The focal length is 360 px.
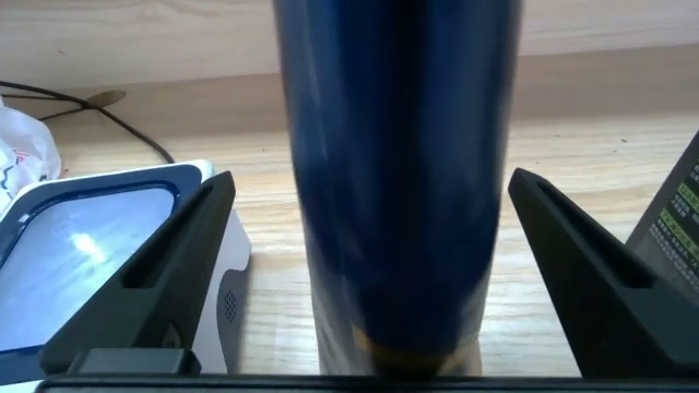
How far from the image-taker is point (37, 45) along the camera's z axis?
1.380ft

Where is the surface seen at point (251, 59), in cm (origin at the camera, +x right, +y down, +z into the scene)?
(-11.2, -16.1, 41.4)

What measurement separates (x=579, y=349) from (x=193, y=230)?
0.326ft

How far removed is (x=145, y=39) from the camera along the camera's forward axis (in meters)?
0.409

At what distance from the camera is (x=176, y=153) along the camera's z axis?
0.315 metres

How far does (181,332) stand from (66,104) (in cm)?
47.2

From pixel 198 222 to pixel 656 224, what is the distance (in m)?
0.164

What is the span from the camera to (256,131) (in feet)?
1.072

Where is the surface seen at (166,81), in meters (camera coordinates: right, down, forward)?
(-0.225, -0.144, 0.440)

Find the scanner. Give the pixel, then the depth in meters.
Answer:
(98, 251), 0.142 meters

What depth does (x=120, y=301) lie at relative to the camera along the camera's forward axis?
70 millimetres

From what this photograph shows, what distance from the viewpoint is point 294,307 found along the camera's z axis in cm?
18.6

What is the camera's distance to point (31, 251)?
0.146m

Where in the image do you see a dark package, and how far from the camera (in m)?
(682, 218), 0.125 m

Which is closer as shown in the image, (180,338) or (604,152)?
(180,338)

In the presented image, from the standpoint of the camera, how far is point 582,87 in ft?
1.067

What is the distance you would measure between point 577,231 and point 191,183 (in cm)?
14.7

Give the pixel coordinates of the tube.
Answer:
(395, 174)

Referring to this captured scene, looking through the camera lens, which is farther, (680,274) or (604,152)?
(604,152)

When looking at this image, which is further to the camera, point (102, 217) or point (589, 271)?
point (102, 217)
